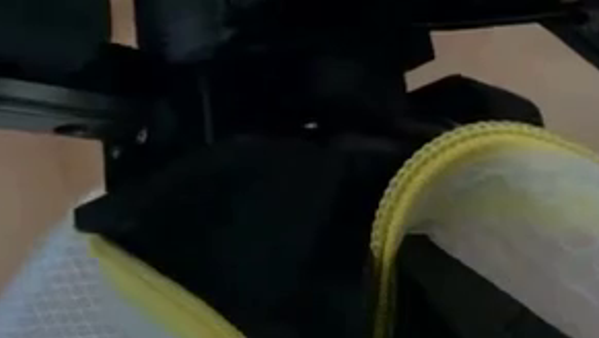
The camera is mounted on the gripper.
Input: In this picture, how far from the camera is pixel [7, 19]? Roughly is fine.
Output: 10 cm
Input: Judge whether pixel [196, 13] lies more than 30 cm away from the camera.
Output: no
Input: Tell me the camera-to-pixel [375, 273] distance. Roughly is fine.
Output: 9 cm
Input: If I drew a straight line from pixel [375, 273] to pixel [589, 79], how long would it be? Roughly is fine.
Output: 32 cm
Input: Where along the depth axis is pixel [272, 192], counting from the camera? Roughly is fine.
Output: 13 cm
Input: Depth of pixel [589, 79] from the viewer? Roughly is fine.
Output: 37 cm
